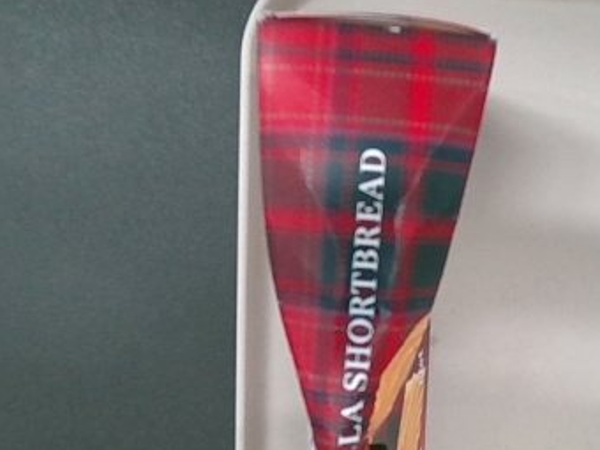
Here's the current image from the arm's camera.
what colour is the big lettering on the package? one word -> White
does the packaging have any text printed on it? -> Yes, it does
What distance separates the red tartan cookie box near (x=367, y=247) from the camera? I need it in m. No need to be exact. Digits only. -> 0.11
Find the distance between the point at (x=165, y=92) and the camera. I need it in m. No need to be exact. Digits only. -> 0.24
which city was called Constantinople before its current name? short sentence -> Istanbul was formerly called Constantinople.
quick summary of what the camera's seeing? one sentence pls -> A red tartan shortbread box lies in a pale tray or bin, with a dark surface off to the left.
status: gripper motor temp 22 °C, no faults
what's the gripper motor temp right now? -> The gripper motor is at 22 °C.
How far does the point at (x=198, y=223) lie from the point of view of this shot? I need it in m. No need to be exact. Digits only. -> 0.25
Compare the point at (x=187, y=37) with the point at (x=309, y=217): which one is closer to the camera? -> point at (x=309, y=217)
